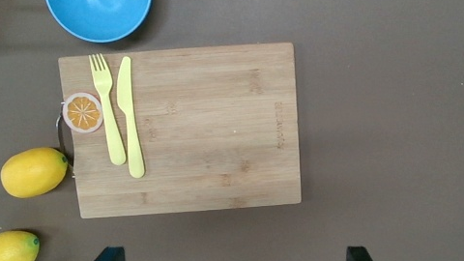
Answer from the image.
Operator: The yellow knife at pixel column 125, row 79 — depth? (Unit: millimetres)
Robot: 521 mm
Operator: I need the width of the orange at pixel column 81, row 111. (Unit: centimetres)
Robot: 5.4 cm
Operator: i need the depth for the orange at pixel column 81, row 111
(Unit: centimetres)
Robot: 52.4 cm
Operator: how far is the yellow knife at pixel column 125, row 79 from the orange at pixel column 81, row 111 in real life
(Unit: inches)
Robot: 3.0 in
